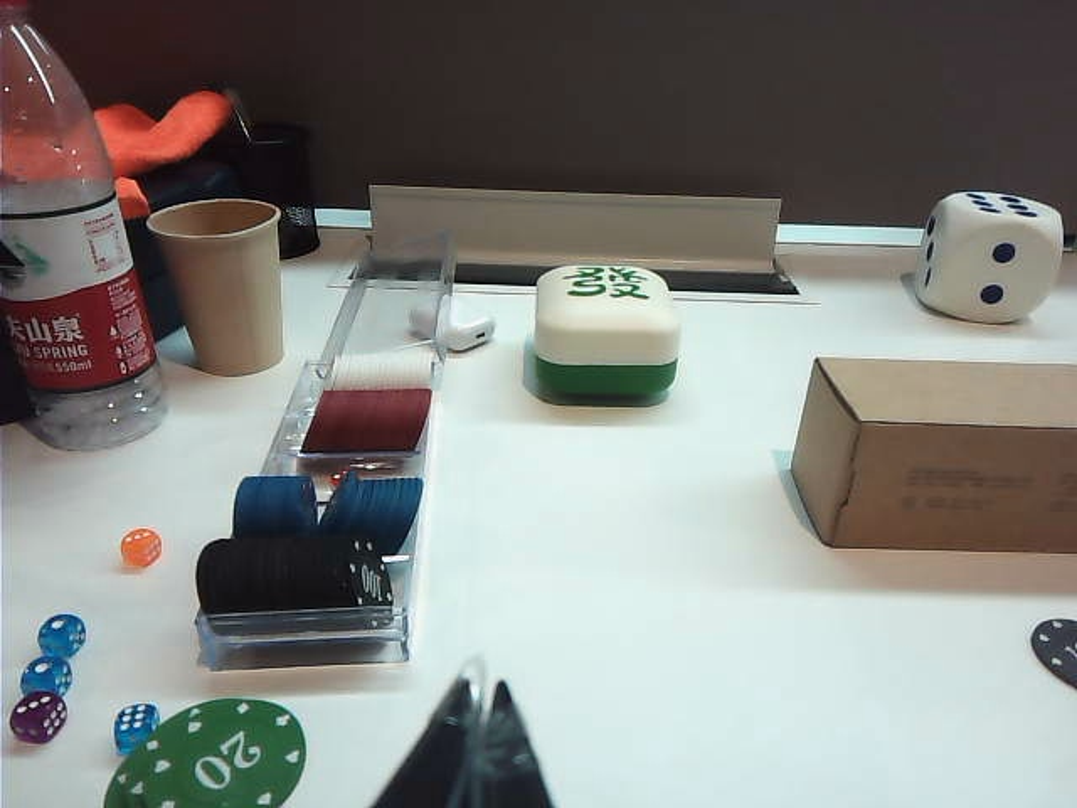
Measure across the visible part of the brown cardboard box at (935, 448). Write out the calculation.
True size: about 8.8 cm
Edge pixels: (933, 547), (938, 362)
Size in pixels = sqrt((938 - 933)^2 + (547 - 362)^2) = 185 px
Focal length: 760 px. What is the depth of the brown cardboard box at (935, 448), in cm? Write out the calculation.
Depth = focal length * true size / size in pixels = 760 * 8.8 / 185 = 36.2 cm
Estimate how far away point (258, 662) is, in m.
0.29
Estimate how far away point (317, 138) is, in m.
0.70
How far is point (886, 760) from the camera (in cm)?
26.0
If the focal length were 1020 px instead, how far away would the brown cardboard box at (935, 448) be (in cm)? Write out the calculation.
Depth = focal length * true size / size in pixels = 1020 * 8.8 / 185 = 48.5 cm
